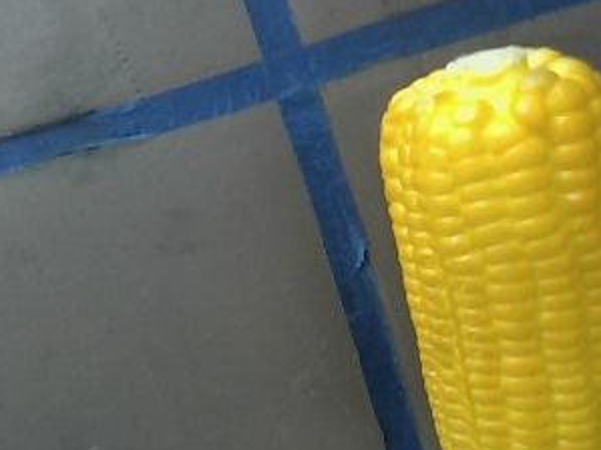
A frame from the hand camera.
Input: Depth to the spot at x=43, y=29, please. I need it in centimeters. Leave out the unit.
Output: 23.0
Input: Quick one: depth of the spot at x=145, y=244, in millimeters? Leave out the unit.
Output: 245
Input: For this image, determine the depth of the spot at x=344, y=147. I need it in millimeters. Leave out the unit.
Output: 234
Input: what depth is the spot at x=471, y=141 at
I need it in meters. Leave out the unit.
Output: 0.187
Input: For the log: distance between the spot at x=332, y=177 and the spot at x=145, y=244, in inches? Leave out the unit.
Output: 2.1
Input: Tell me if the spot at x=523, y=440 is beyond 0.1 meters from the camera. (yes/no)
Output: Yes
